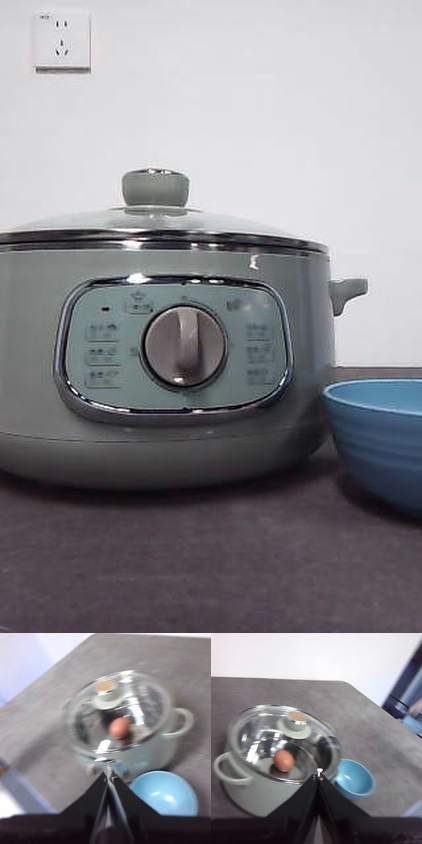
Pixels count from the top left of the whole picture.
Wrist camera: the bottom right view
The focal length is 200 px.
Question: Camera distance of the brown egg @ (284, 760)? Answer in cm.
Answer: 44.4 centimetres

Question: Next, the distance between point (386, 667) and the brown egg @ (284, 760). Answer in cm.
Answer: 133.3 centimetres

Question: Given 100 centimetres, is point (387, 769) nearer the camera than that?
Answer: yes

